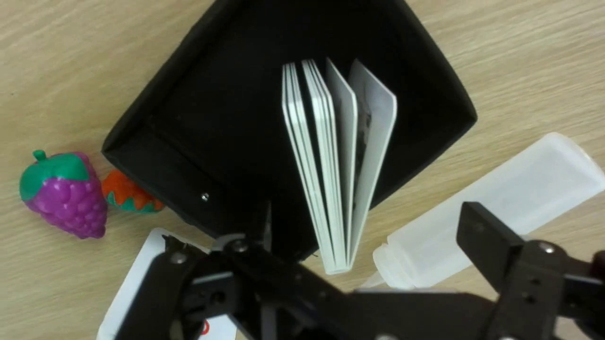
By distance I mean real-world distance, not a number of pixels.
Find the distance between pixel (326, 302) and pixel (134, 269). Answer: 218 mm
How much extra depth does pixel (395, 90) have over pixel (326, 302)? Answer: 161 mm
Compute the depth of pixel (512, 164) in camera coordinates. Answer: 267 mm
